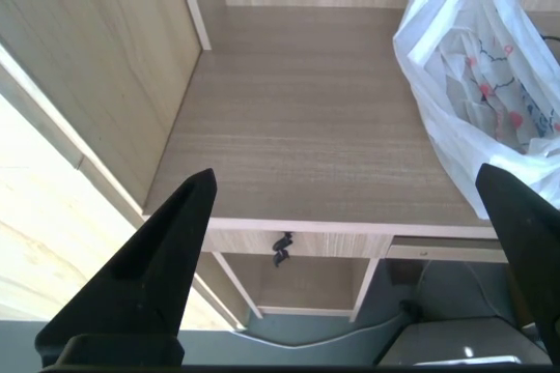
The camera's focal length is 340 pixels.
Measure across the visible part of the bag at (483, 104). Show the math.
Actual size ≈ 18.4 cm
Edges: (428, 133), (559, 66)
Size in the image = √((559 − 428)² + (133 − 66)²) = 147 px
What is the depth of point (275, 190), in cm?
43.7
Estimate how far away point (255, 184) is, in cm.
44.0
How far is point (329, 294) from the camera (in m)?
0.959
